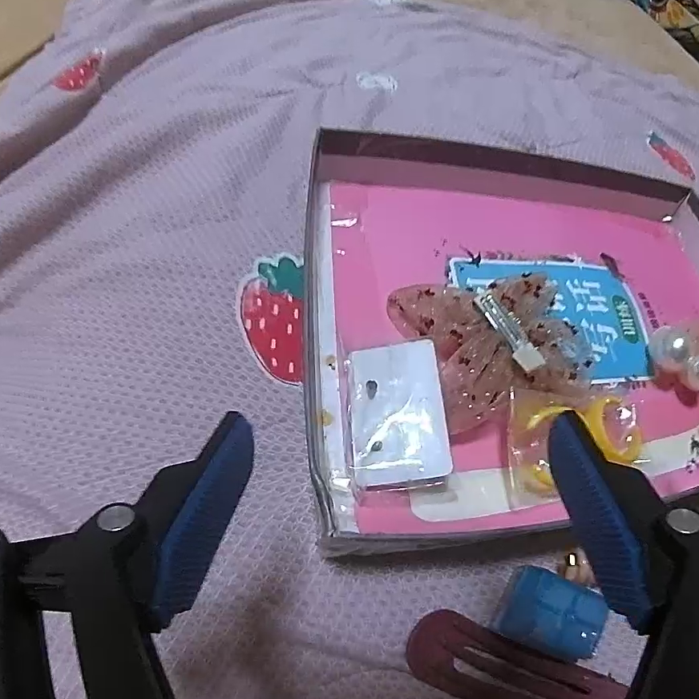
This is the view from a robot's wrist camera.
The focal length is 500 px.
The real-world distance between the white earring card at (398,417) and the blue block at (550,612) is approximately 105 millimeters.
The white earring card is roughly 41 millimeters across.
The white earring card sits 205 millimeters from the camera.
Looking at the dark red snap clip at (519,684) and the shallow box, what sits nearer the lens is the dark red snap clip.
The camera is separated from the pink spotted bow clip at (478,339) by 222 millimeters.
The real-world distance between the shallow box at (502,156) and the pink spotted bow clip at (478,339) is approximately 149 millimeters.
